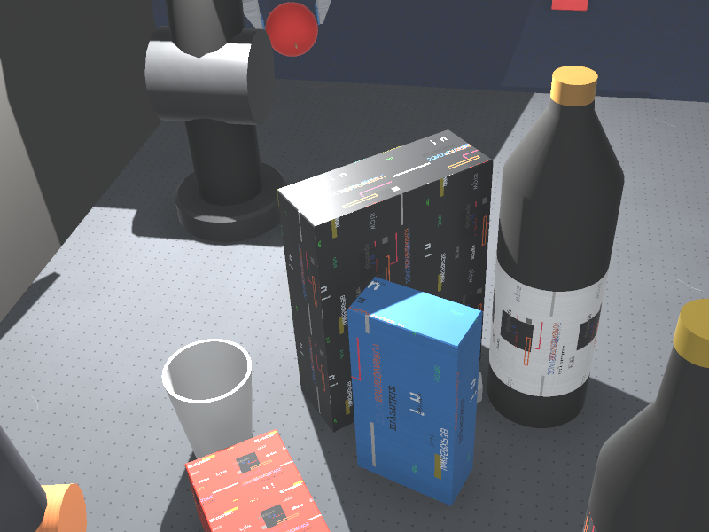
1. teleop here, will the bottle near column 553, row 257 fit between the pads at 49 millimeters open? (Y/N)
N.
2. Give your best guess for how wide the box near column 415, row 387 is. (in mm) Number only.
94
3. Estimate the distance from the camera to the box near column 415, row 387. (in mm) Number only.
612
